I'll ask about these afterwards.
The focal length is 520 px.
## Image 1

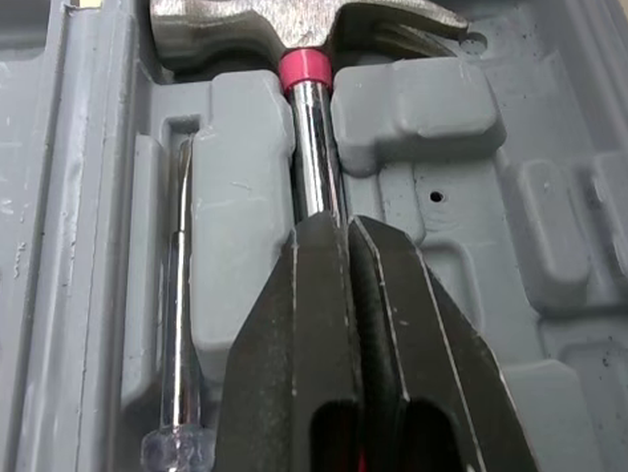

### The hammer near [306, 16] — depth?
Around 11.9 centimeters

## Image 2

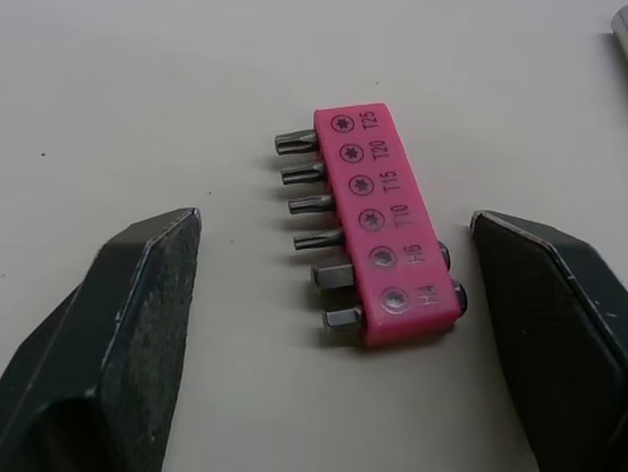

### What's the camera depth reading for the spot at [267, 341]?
Around 9.3 centimeters

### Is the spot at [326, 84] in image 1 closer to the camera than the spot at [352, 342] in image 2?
No

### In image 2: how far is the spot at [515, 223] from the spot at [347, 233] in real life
Around 2.9 centimeters

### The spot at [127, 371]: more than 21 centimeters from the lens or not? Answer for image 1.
No

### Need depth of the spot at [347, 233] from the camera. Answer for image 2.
Around 9.1 centimeters

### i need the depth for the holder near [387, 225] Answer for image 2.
Around 9.1 centimeters

